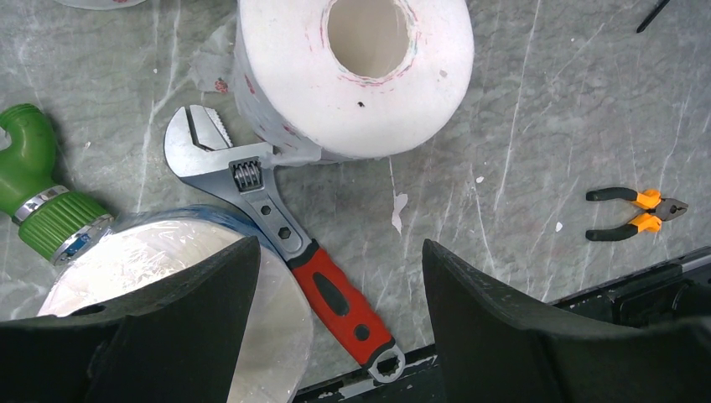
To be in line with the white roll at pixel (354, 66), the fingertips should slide 0.5 centimetres to the right.
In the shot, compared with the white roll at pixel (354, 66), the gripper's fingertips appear lower.
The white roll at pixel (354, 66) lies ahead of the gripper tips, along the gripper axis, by 6.9 centimetres.
